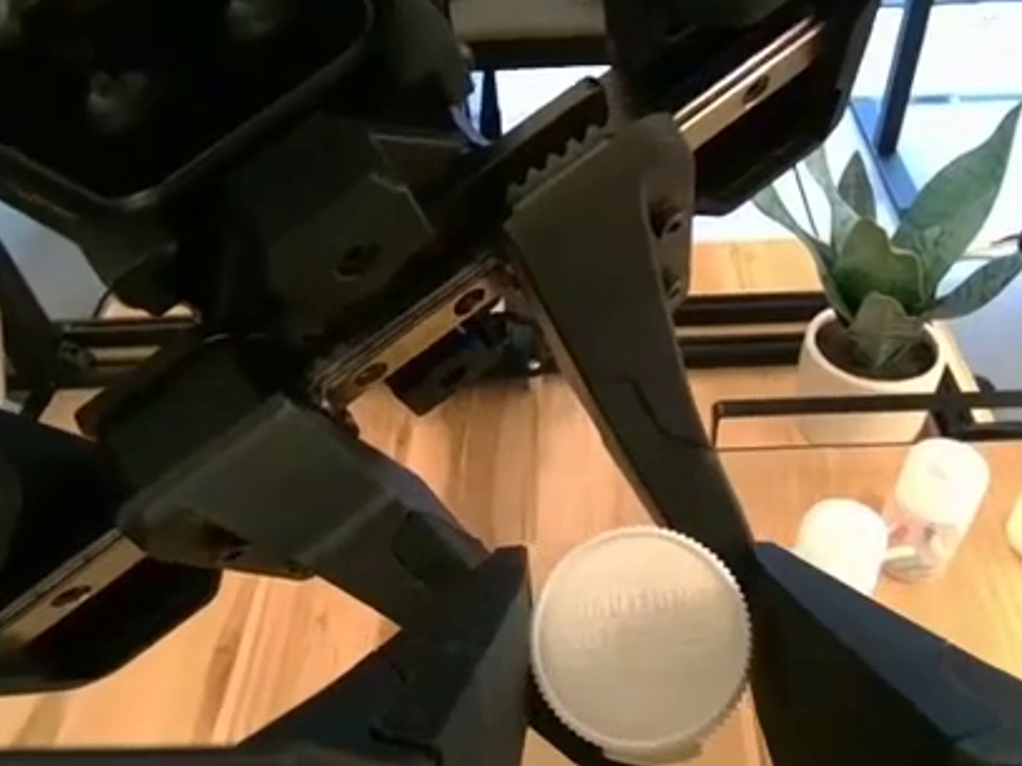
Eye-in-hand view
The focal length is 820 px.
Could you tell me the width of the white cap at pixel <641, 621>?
about 1.0 in
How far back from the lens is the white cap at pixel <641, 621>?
about 3.8 in
